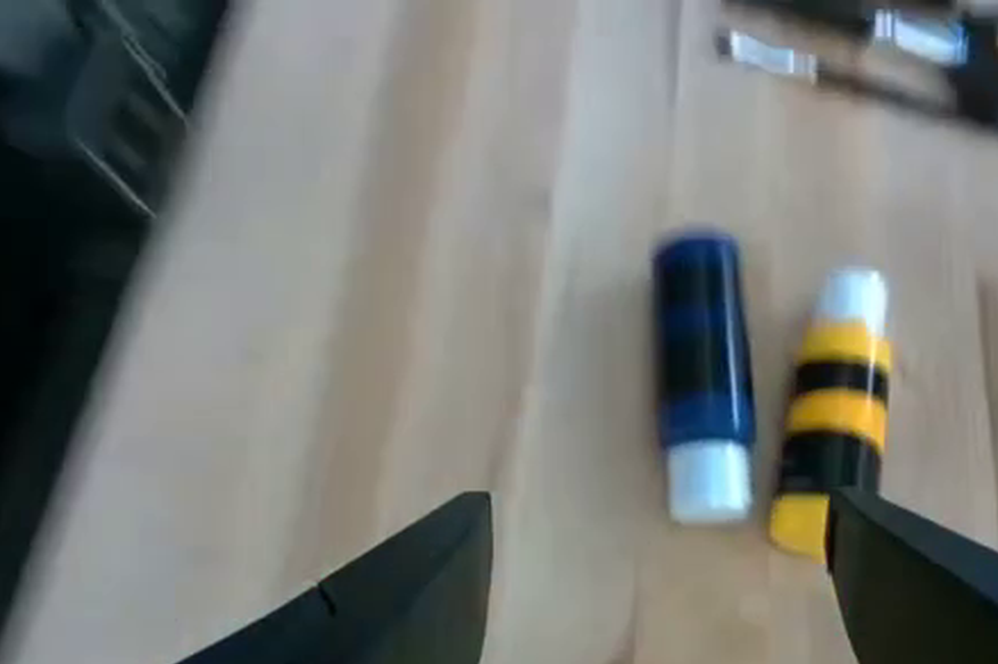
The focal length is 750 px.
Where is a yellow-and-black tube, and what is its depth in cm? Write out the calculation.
Location: (835, 419)
Edge pixels: (789, 406), (884, 420)
Apparent span = √((884 − 789)² + (420 − 406)²) = 96 px
Actual span ≈ 3.1 cm
Depth = focal length × actual span ÷ apparent span = 750 × 3.1 ÷ 96 = 24.2 cm
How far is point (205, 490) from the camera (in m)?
0.24
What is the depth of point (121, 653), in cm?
22.3
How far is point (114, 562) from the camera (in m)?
0.23
